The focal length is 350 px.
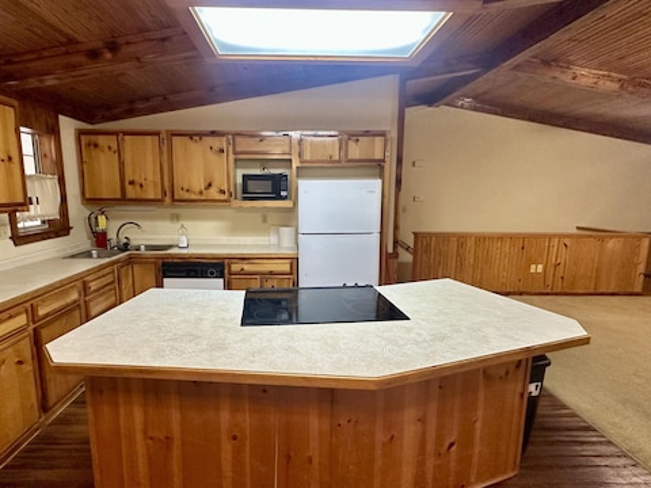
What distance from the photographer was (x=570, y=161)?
6.70m

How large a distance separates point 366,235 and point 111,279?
244 cm

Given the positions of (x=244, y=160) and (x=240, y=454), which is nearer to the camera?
(x=240, y=454)

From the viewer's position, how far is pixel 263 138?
3631 millimetres

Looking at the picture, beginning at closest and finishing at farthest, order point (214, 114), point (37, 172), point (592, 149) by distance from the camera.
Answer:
point (37, 172) < point (214, 114) < point (592, 149)

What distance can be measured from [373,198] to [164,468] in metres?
2.80

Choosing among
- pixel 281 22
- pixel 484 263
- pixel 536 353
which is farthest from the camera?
pixel 484 263

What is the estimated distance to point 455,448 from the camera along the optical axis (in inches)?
63.6

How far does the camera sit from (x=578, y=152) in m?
6.68

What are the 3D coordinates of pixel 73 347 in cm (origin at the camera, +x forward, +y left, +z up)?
(122, 93, -38)

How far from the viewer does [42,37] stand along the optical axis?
7.11 ft

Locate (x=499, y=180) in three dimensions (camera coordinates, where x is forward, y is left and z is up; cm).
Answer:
(664, -309, 113)

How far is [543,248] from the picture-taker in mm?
5369

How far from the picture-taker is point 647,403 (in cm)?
275

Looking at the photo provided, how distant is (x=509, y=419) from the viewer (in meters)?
1.75

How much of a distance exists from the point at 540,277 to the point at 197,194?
496 cm

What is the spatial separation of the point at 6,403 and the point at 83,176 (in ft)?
7.97

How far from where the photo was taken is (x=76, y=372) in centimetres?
112

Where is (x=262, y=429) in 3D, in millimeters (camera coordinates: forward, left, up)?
(1365, 253, -727)

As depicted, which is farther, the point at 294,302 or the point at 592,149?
the point at 592,149

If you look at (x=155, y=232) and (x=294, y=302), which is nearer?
(x=294, y=302)

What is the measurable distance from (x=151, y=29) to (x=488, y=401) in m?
3.05

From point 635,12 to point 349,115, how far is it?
245cm
